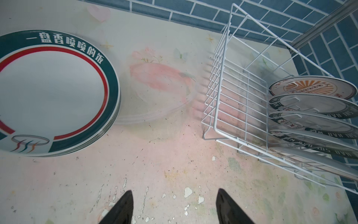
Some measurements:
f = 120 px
claw alignment to the stacked plates at x=58, y=93 (millimeters; use signs: + is right and down) = [-202, -32]
the stacked plates at x=58, y=93 along-axis offset from the fingertips (millimeters) = 161
